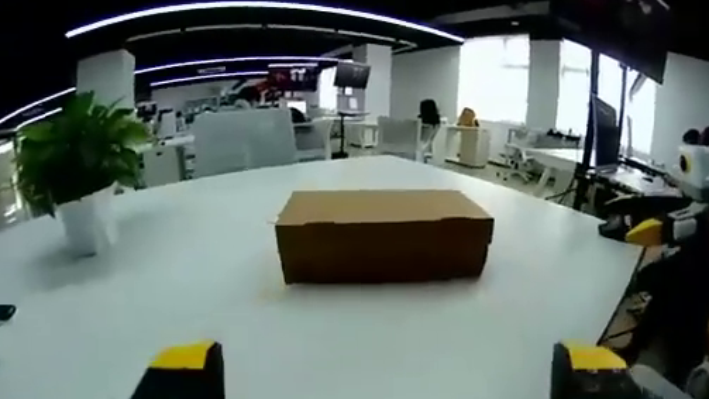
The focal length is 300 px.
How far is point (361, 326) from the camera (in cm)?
33.3
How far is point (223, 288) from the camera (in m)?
0.380
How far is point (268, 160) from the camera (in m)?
1.207
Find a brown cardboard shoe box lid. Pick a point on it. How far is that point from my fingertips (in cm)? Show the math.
Where the fingertips would meet: pixel (374, 334), depth ≈ 12.4 cm
Brown cardboard shoe box lid: pixel (337, 236), depth ≈ 38.6 cm
Forward = object depth - fingertip depth = 38.6 - 12.4 = 26.2 cm
Right of the fingertips ≈ -5.4 cm
Down from the fingertips ≈ -3.0 cm
Straight-line distance = sqrt(forward^2 + right^2 + down^2) = sqrt(26.2^2 + (-5.4)^2 + (-3.0)^2) = 26.9 cm
